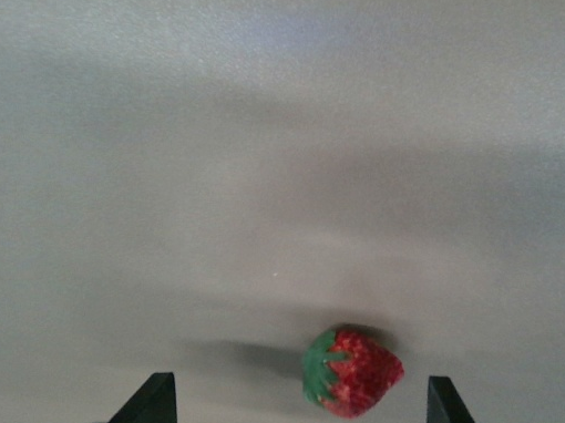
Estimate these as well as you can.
Question: Set the gripper width for the strawberry: how wide is it?
Answer: About 31 mm, judging by the image.

